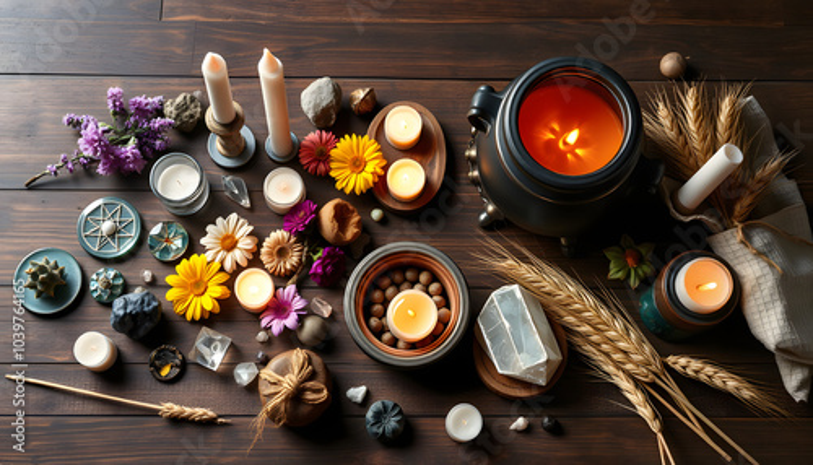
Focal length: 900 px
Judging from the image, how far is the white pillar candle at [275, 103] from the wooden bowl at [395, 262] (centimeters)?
19.0cm

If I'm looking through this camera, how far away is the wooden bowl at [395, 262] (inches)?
33.6in

